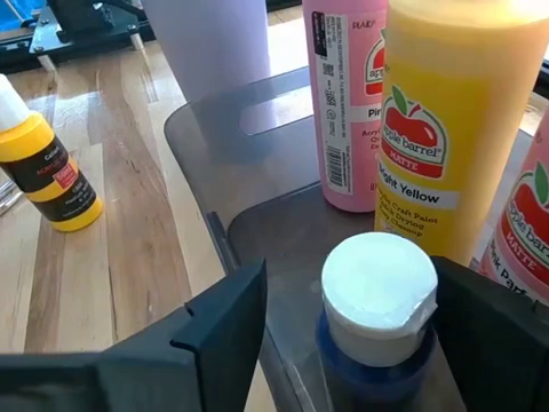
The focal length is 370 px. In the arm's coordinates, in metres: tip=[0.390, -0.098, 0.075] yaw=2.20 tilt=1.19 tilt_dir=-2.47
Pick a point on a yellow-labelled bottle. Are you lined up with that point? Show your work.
Yellow-labelled bottle: at (18, 141)
Spot straight below the gripper: (362, 382)
Offset right in the picture ≈ -0.173 m
Offset up in the picture ≈ 0.102 m
Picture right, in the arm's axes = (cos(yaw), sin(yaw)) = (cos(2.20), sin(2.20)) = (-0.589, 0.808)
Picture up, in the arm's axes = (-sin(yaw), cos(yaw)) = (-0.808, -0.589)
Move = offset right × picture right + offset up × picture up = -0.173 × (-0.589, 0.808) + 0.102 × (-0.808, -0.589) = (0.019, -0.200) m
Goal = tip + move = (0.390, -0.098) + (0.019, -0.200) = (0.409, -0.298) m
Length of the move = √(0.019² + (-0.200)²) = 0.201 m
Lined up (within 0.02 m)? 0.201 ≥ 0.02, so no
